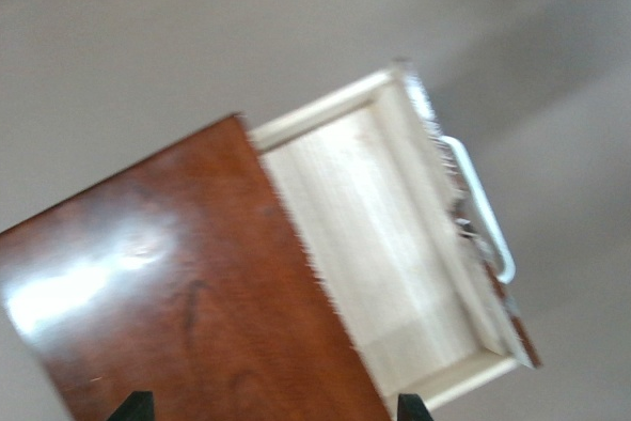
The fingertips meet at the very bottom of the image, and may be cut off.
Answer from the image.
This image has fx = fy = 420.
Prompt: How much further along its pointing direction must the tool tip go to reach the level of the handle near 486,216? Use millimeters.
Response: approximately 274 mm

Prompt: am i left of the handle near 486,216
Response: yes

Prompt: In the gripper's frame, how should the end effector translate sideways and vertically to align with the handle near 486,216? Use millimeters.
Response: right by 203 mm, up by 83 mm

